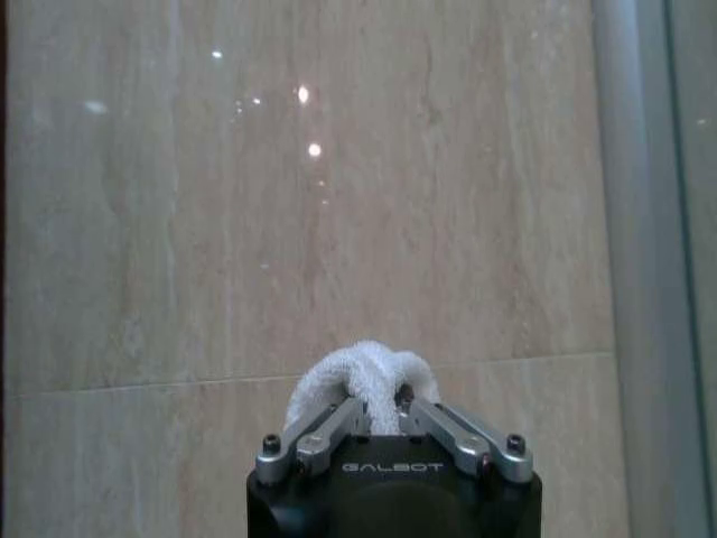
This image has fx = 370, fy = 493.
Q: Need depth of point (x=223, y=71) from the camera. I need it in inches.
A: 11.8 in
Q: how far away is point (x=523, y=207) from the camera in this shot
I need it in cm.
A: 28.6 cm
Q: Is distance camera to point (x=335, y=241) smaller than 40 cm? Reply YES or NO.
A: YES
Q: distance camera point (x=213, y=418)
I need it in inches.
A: 11.1 in
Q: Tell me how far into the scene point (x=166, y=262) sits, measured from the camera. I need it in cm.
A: 29.0 cm
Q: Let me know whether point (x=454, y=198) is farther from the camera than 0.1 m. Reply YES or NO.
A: YES
